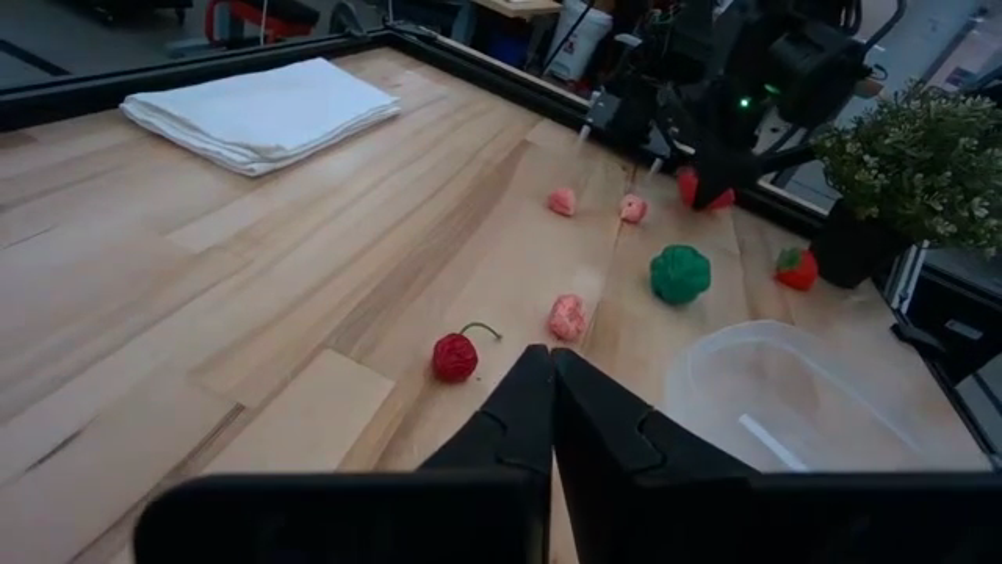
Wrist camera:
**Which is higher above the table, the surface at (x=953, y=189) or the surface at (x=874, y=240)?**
surface at (x=953, y=189)

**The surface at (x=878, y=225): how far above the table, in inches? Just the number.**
3.4

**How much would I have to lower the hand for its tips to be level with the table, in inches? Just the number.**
5.4

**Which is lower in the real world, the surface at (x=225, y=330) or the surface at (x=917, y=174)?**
surface at (x=225, y=330)

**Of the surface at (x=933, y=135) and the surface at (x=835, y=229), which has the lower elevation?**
surface at (x=835, y=229)

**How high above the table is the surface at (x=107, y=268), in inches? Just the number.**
0.0

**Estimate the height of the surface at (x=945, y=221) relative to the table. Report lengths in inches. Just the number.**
4.9

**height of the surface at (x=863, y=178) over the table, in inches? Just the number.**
4.9

